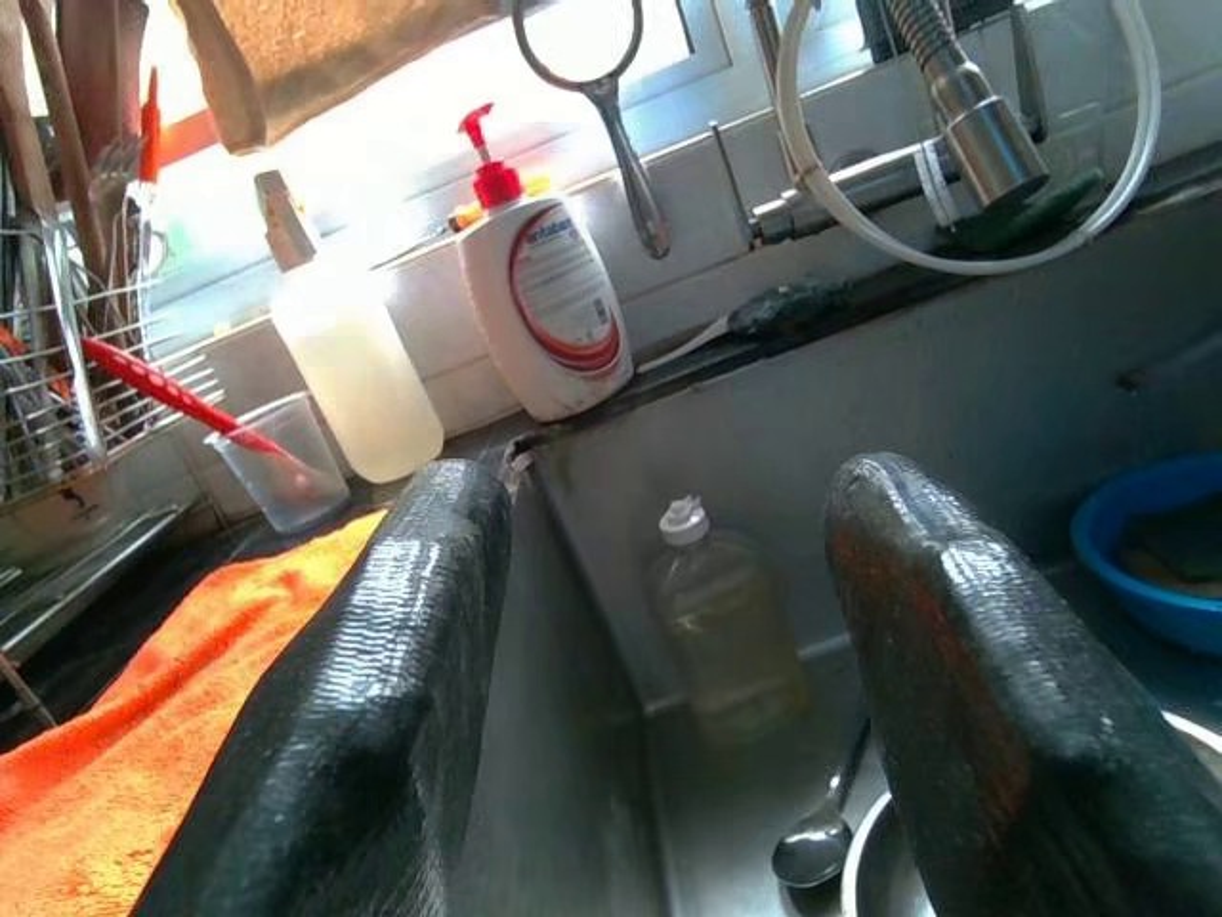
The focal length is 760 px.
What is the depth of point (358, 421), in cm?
49.6
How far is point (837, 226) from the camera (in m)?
0.500
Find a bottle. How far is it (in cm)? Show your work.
Position in the image: (722, 623)
Edges: (668, 635), (775, 595)
Apparent size = √((775 - 668)² + (635 - 595)²) = 114 px
Actual size ≈ 7.4 cm
Depth = focal length · actual size / apparent size = 760 · 7.4 / 114 = 49.3 cm
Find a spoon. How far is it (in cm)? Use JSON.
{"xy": [820, 833], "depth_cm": 40.0}
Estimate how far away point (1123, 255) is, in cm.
45.6
